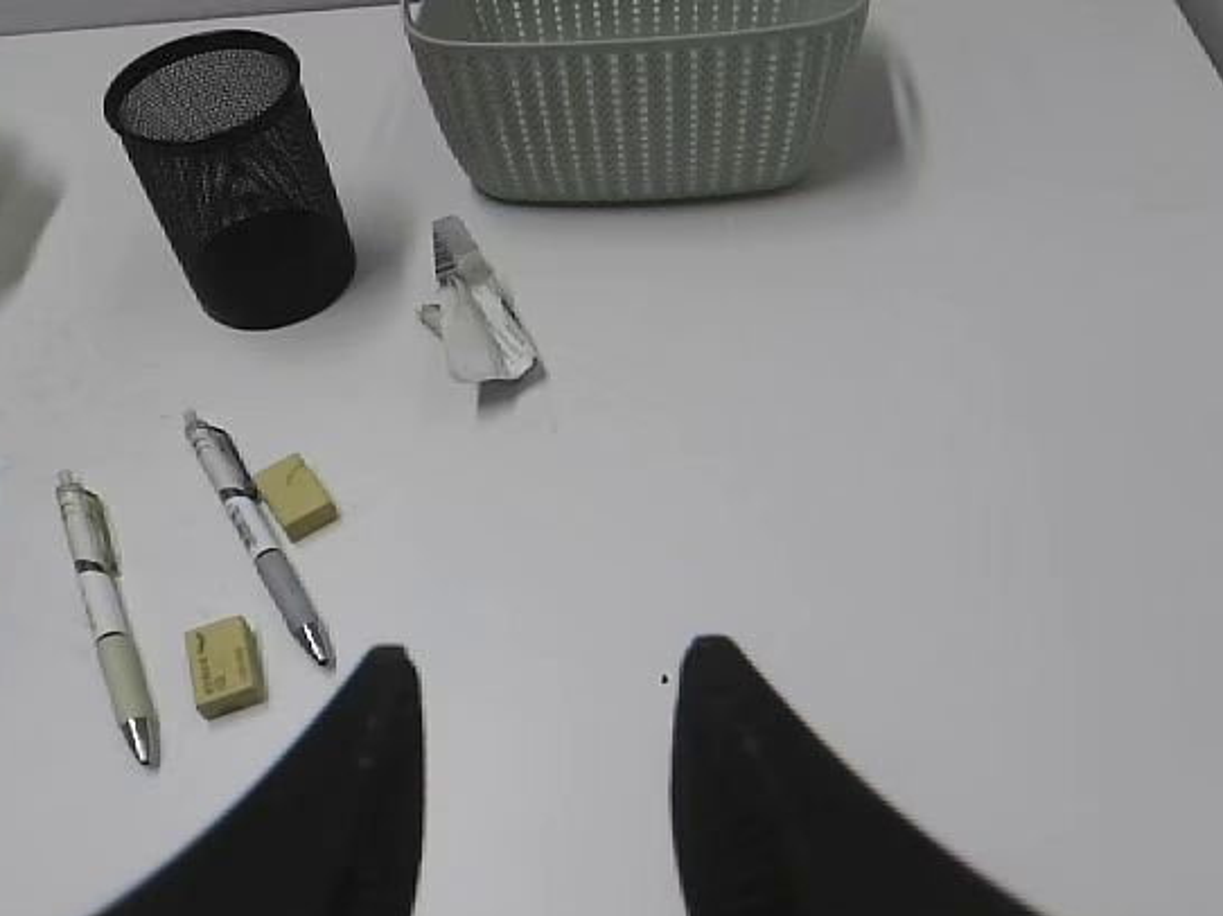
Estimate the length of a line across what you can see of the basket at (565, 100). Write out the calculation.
Real size ≈ 17.4 cm
Edges: (432, 101), (833, 101)
Apparent size = 833 − 432 = 401 px
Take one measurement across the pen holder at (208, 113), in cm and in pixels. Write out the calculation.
Real size ≈ 7.1 cm
Edges: (162, 218), (317, 140)
Apparent size = √((317 − 162)² + (218 − 140)²) = 174 px
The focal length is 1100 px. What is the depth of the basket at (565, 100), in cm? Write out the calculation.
Distance = focal length × real size ÷ apparent size = 1100 × 17.4 ÷ 401 = 47.7 cm
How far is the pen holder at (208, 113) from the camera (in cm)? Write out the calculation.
Distance = focal length × real size ÷ apparent size = 1100 × 7.1 ÷ 174 = 44.9 cm
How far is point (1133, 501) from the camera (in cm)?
38.5
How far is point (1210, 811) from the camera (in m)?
0.318
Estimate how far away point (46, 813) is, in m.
0.360
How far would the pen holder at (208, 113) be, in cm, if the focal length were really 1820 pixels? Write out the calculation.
Distance = focal length × real size ÷ apparent size = 1820 × 7.1 ÷ 174 = 74.3 cm
